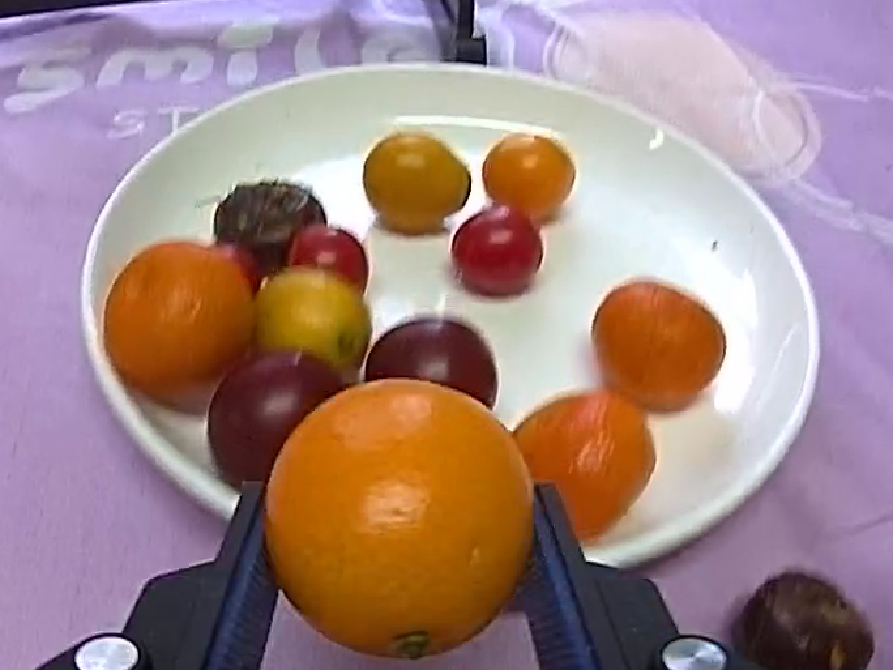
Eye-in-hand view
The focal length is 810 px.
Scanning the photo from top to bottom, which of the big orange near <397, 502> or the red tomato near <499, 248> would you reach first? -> the red tomato
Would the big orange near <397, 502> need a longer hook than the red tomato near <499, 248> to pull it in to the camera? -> no
